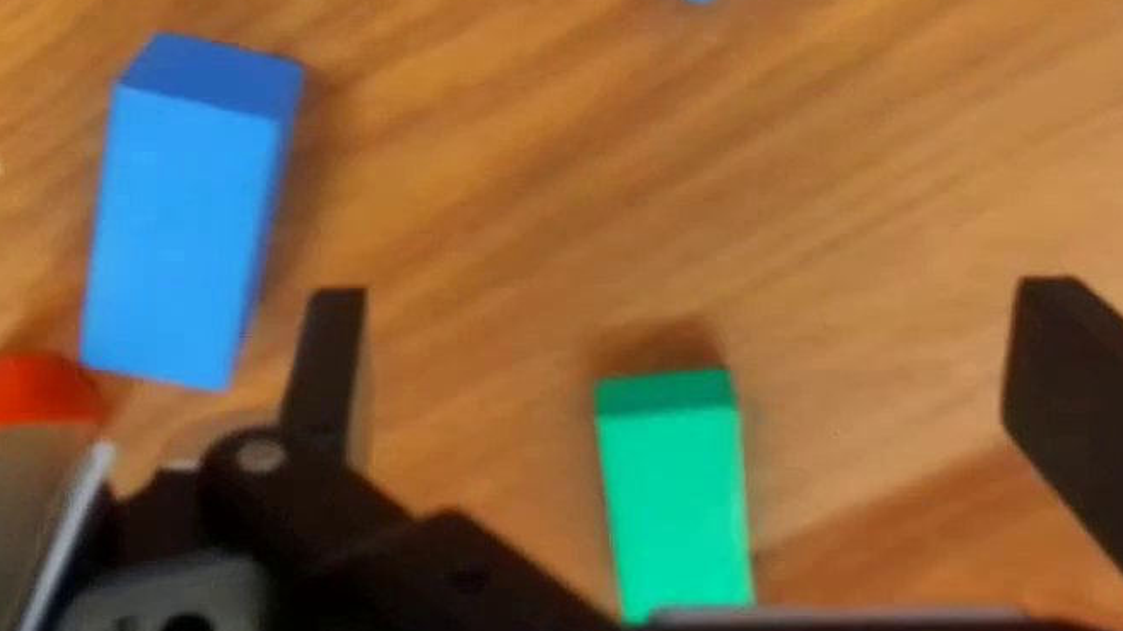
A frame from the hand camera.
Question: Need to know how long the blue block @ (x=181, y=217) is before moving on. Answer in a sentence.
Answer: I make the blue block @ (x=181, y=217) about 65 mm.

Question: How wide do my fingers need to spread to hold the blue block @ (x=181, y=217)? Tell me briefly.
Answer: 31 mm

Question: Checking: how far is the green rectangular block @ (x=674, y=500) from the blue block @ (x=181, y=217)? Tell me briefly.
Answer: Estimated: 121 mm.

Question: Which is the more distant of the blue block @ (x=181, y=217) and the green rectangular block @ (x=674, y=500)? Answer in a sentence.
Answer: The more distant is the green rectangular block.

